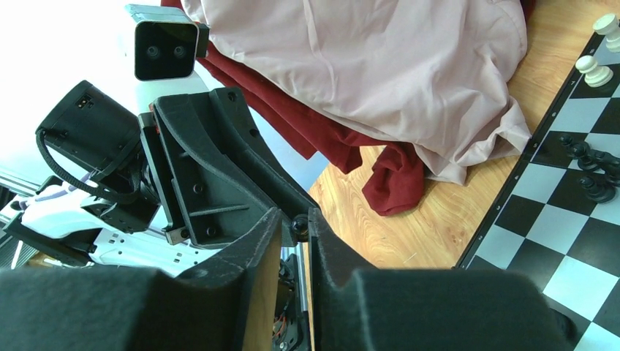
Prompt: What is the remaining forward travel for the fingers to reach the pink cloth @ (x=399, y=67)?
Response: That'd be 246 millimetres.

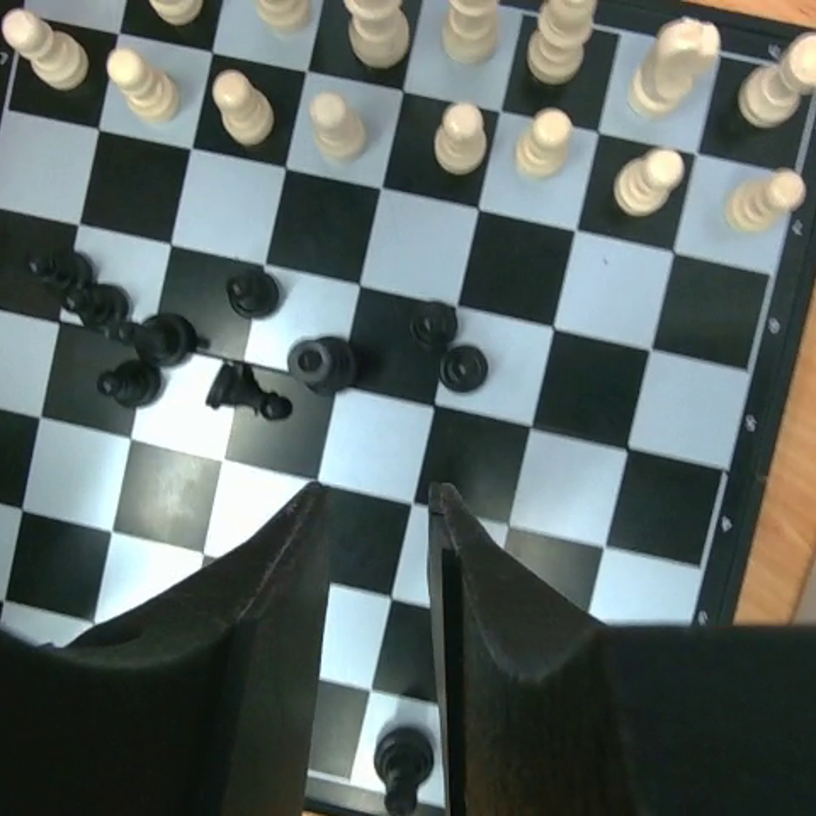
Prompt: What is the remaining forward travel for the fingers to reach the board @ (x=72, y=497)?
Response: That'd be 51 millimetres.

